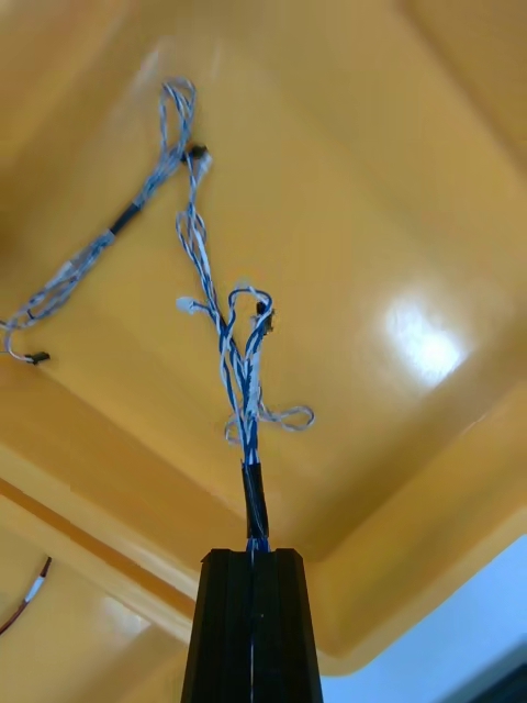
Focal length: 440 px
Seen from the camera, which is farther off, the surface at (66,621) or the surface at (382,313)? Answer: The surface at (66,621)
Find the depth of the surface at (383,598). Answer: 0.25 meters
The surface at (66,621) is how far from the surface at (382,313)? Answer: 0.30 meters
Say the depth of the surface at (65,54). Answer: 0.20 meters
